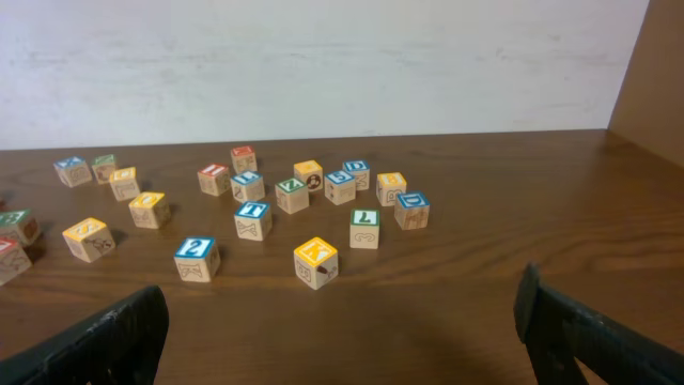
Compared with the fingertips, the plain-sided cube at (316,268) sits off to the side by 0.020 m to the left.
Relative to my fingers, the plain yellow-faced cube at (89,239) is on my left.
Counting only the direction the gripper points, the plain yellow-faced cube at (89,239) is ahead of the jaw tips by 0.218 m.
